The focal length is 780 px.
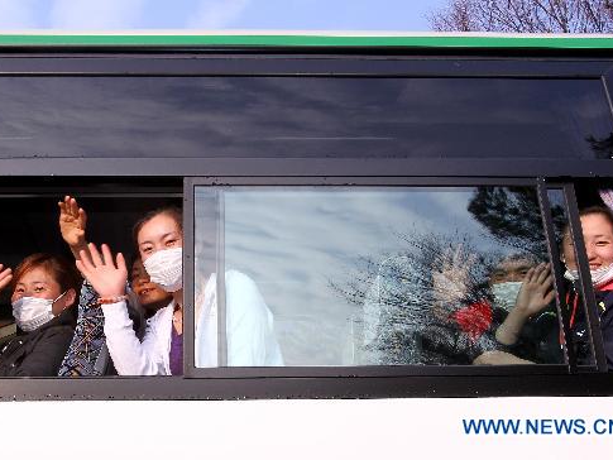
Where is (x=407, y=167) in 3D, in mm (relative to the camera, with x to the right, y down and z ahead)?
(414, -257, 3209)

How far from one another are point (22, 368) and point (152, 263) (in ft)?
2.42

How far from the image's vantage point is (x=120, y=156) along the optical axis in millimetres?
3154

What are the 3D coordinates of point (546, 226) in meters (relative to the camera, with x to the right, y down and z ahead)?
(0.99, -0.01, 3.25)

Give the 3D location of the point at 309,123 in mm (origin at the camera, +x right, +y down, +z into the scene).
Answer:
(11, -457, 3332)

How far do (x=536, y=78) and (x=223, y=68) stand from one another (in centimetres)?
138

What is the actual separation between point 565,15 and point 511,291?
57.4 ft

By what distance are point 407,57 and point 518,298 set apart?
1.14 m

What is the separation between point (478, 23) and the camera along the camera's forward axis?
67.2 ft

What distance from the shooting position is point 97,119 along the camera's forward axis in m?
3.25

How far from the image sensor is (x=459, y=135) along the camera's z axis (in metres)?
3.30

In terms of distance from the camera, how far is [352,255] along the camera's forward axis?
3.25 metres

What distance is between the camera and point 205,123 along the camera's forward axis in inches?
129

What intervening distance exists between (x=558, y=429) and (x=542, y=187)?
96 cm

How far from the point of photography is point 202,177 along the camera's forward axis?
124 inches

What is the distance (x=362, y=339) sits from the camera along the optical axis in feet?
10.3

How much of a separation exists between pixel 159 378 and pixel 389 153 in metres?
1.29

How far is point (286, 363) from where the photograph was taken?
306cm
